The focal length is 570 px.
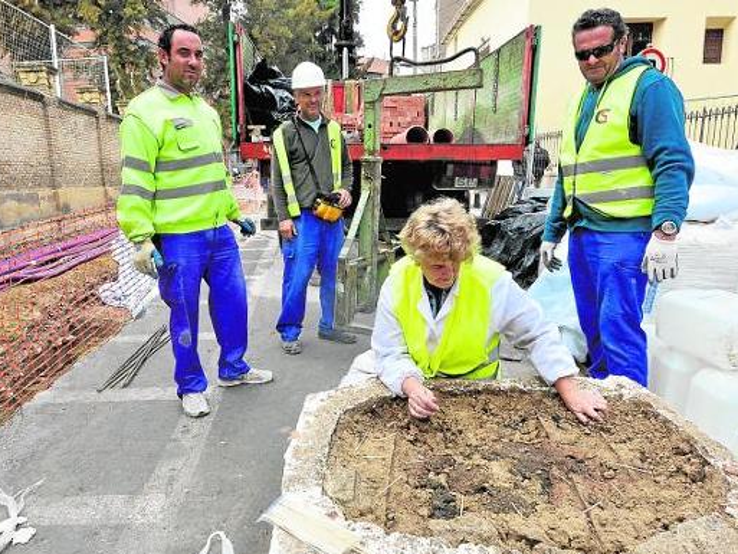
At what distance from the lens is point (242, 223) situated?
11.3 feet

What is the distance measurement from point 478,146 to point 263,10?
88.5 ft

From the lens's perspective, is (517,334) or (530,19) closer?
(517,334)

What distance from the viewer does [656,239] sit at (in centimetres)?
228

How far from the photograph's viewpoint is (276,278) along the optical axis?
660 centimetres

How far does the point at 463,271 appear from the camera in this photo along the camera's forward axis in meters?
1.99

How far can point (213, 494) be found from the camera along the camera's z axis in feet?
7.99

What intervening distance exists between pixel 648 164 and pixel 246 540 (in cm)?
221

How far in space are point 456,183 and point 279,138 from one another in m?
2.27

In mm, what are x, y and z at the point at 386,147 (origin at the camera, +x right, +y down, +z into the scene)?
(167, -1229, 5381)

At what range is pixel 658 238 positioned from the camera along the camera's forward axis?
227cm

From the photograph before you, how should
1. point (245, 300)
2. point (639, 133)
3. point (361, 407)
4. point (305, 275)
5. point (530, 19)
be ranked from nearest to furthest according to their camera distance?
1. point (361, 407)
2. point (639, 133)
3. point (245, 300)
4. point (305, 275)
5. point (530, 19)

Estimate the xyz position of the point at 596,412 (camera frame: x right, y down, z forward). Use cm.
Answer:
(73, 43, 178)

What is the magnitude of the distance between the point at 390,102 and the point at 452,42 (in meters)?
21.9

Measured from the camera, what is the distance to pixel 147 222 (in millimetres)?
2755

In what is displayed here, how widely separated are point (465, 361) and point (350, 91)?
169 inches

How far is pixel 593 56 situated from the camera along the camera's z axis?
2.42 meters

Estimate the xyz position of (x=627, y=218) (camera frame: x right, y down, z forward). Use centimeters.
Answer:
(113, -26, 242)

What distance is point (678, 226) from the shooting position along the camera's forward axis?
88.1 inches

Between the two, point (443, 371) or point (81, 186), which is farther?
point (81, 186)

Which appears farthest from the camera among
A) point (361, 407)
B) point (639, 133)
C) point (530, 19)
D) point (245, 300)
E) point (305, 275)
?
point (530, 19)

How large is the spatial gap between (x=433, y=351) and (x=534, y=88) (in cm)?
350
